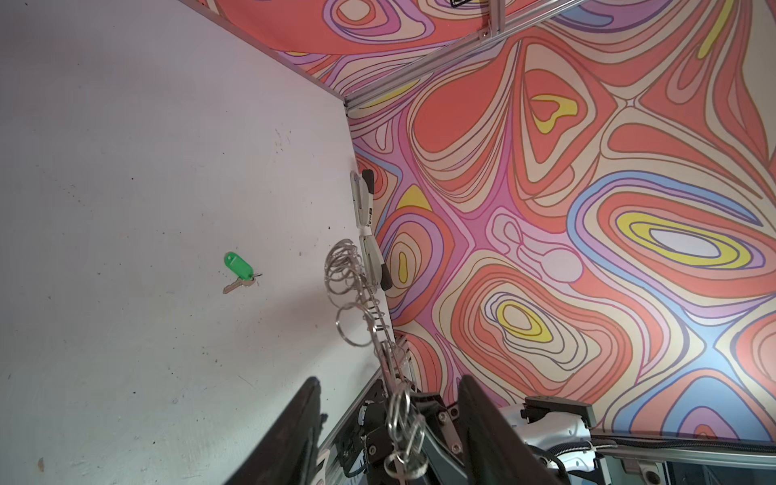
What's the lateral misalignment of the green tag located at x=238, y=264 relative to the jaws?
=> It's 228 mm left.
Tell me how much farther the gripper must advance to line up with the green tag located at x=238, y=264.
=> About 287 mm along the axis.
